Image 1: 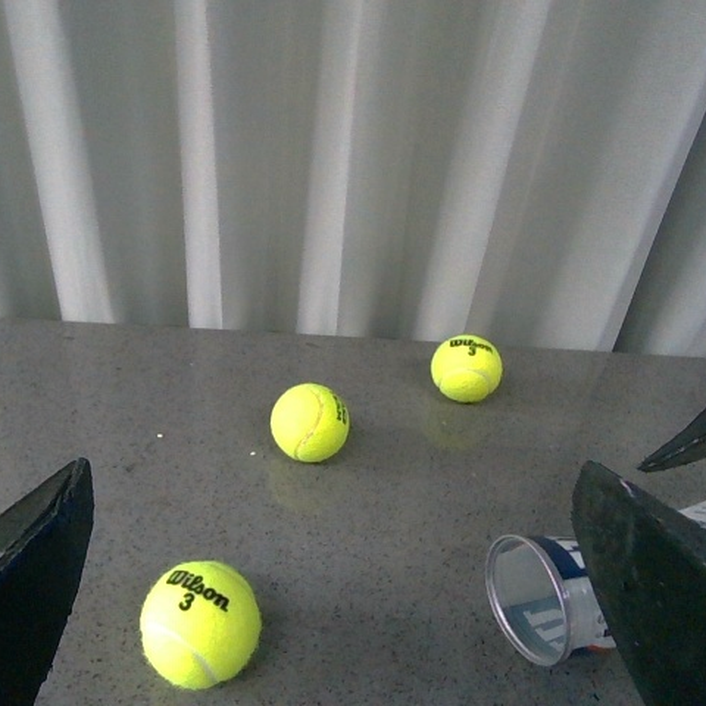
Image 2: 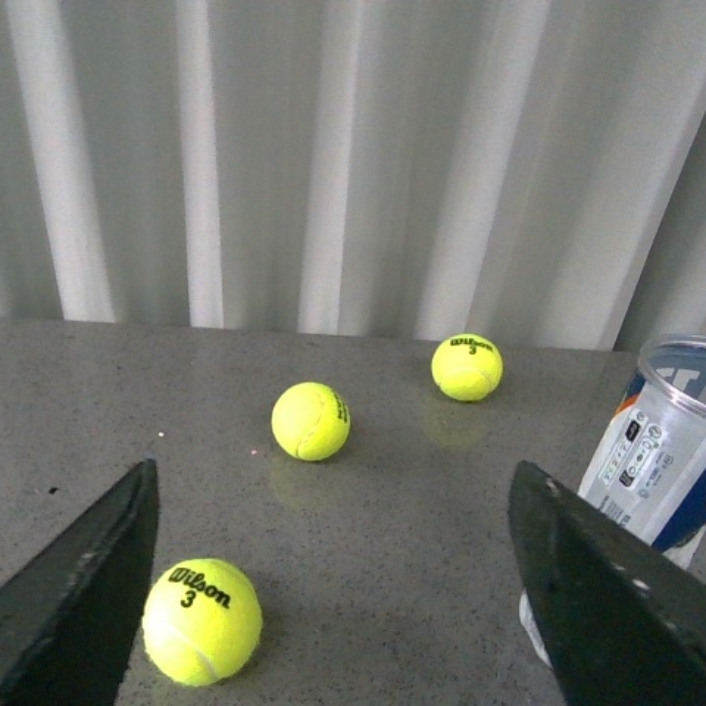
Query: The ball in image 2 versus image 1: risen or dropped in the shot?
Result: risen
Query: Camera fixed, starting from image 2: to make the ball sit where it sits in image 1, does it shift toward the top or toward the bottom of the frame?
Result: toward the bottom
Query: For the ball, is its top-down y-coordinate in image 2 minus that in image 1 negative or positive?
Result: negative
